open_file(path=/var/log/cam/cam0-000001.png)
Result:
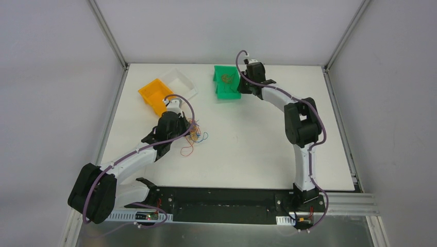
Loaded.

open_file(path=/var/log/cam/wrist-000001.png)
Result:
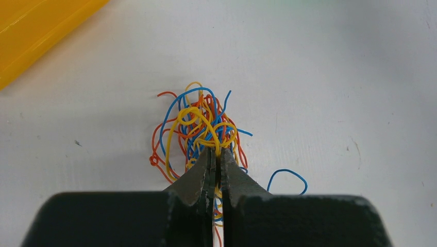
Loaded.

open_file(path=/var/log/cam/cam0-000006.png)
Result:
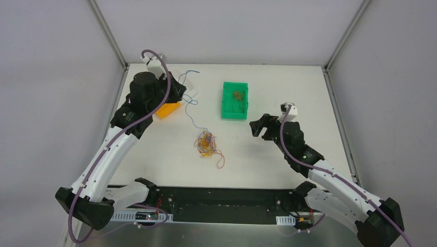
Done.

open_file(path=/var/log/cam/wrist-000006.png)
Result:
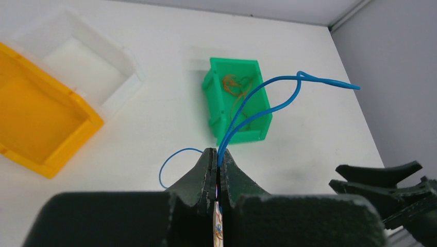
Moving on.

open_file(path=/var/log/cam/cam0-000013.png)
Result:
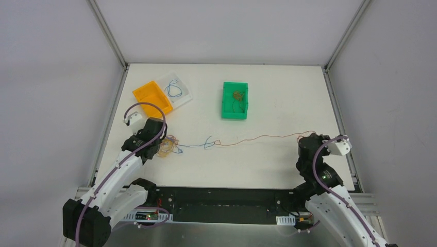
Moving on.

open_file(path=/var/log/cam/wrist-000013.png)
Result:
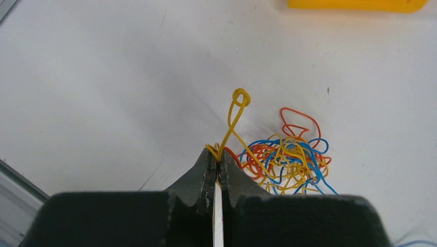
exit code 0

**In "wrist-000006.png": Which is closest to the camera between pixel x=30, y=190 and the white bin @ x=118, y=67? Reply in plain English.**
Closer: pixel x=30, y=190

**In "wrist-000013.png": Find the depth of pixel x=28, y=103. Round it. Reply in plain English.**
Maybe 9 inches.

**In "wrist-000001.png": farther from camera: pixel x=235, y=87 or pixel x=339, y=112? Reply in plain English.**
Farther: pixel x=339, y=112

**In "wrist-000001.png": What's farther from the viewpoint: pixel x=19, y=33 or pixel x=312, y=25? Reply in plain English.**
Pixel x=312, y=25, it's more distant.

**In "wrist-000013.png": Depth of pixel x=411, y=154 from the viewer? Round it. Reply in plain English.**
Around 9 inches.

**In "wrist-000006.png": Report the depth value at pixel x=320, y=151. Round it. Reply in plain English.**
Approximately 24 inches.

